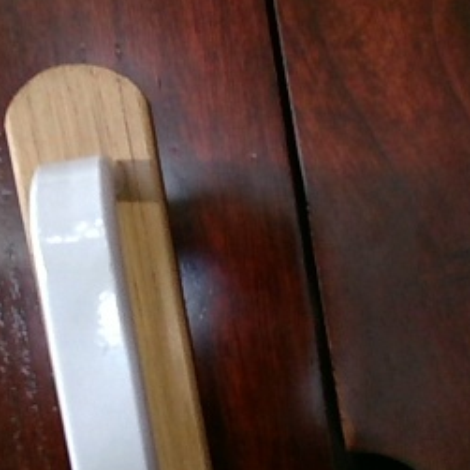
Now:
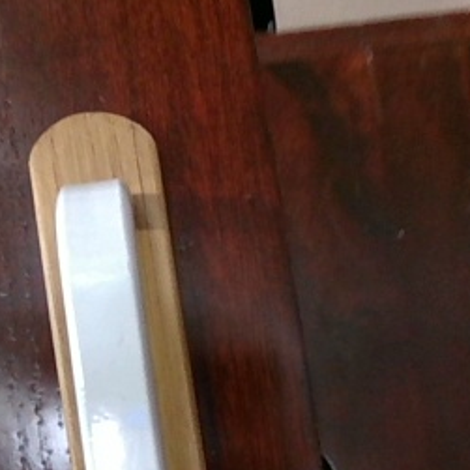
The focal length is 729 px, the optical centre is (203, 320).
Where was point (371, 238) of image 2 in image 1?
out of view
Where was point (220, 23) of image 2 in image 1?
moved
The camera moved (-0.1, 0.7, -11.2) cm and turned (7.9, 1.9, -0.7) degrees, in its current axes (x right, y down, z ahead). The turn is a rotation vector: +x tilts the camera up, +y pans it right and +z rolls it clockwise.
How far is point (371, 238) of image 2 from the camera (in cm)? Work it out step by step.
In image 1: out of view, so can't triangulate
Estimated depth ≈ 26.9 cm
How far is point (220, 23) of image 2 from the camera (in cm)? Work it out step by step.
In image 1: it moved, so can't triangulate
Estimated depth ≈ 16.8 cm
